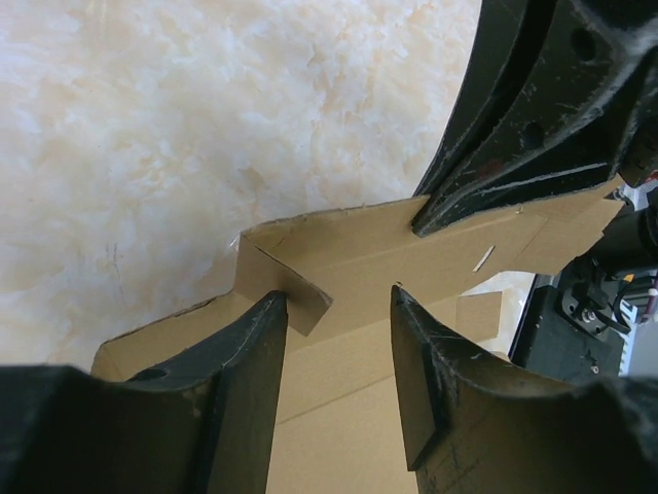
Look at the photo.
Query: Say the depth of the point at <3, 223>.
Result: 0.238 m
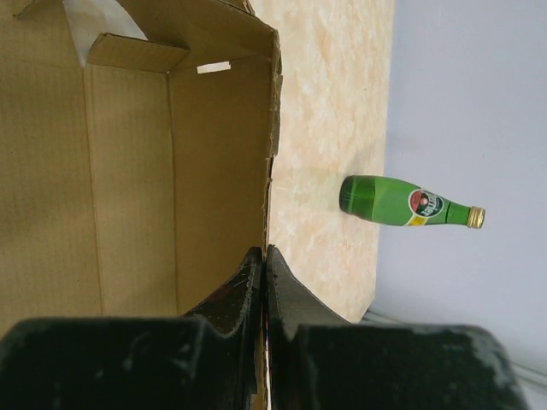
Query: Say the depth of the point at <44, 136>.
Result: 0.169 m
